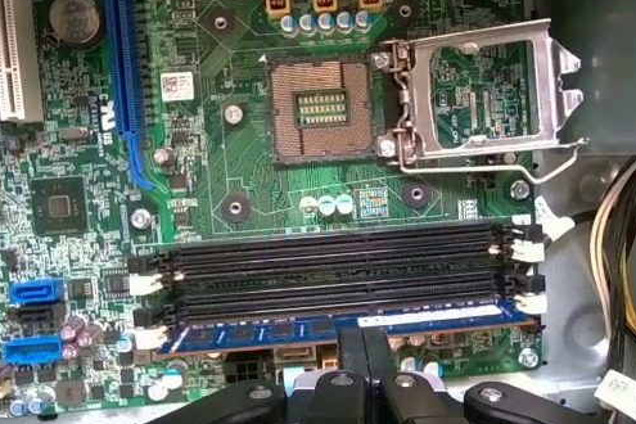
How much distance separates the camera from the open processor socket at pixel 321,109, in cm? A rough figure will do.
21 centimeters

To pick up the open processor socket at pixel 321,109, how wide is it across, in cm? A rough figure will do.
4 centimeters

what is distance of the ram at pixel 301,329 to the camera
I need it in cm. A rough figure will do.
19 centimeters

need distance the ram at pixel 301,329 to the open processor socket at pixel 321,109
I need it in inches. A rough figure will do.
3 inches

